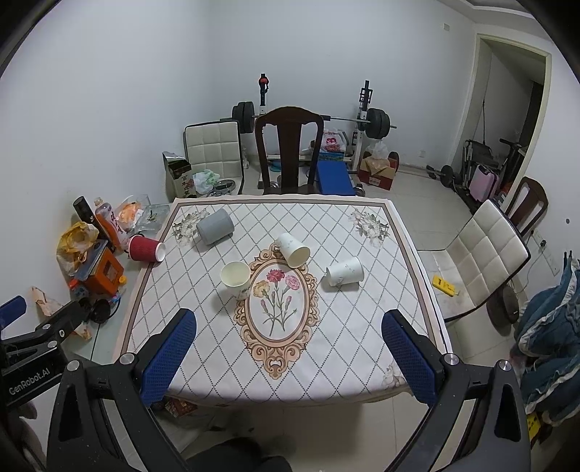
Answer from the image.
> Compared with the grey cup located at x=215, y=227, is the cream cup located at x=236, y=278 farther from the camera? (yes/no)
No
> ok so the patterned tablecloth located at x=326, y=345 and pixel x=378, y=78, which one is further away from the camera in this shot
Pixel x=378, y=78
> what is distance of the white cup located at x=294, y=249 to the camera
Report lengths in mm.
Roughly 601 millimeters
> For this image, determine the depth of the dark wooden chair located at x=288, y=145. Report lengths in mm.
Roughly 1317 millimeters
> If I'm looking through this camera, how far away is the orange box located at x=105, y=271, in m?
Roughly 0.52 meters
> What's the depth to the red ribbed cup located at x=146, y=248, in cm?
Roughly 60 centimeters
